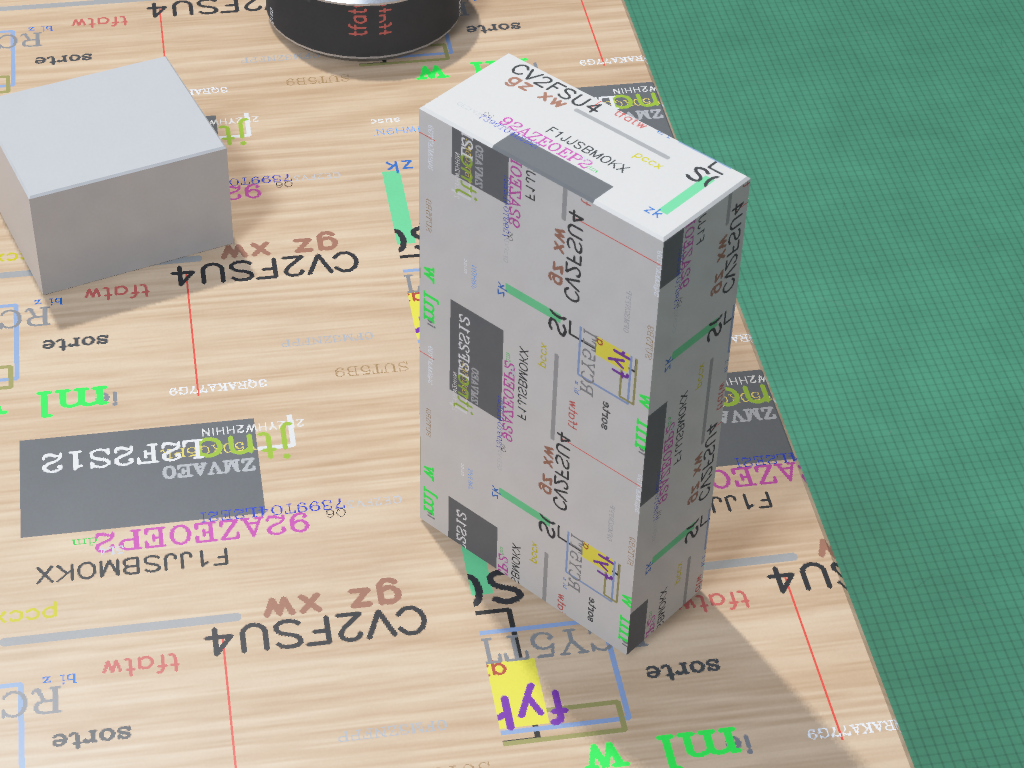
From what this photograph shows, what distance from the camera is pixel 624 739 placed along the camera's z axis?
0.687 meters

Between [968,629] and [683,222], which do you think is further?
[968,629]

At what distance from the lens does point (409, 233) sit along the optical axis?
34.16 inches

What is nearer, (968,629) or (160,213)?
(160,213)

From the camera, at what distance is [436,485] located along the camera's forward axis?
736 millimetres

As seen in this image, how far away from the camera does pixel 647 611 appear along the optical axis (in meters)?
0.707

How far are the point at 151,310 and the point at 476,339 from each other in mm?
194

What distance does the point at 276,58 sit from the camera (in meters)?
0.954

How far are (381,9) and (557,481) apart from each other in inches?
12.36

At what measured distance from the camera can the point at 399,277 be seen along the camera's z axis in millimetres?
848

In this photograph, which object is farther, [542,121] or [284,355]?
[284,355]

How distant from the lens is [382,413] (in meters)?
0.792

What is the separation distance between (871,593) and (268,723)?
1302mm

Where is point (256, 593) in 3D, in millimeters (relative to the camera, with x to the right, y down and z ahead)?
(-82, 68, 727)

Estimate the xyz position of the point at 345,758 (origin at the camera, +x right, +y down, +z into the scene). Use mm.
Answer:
(-50, 113, 678)

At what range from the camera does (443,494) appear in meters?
0.736

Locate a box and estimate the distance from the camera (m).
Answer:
(573, 343), 0.648 m

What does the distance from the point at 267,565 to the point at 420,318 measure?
10.4 cm
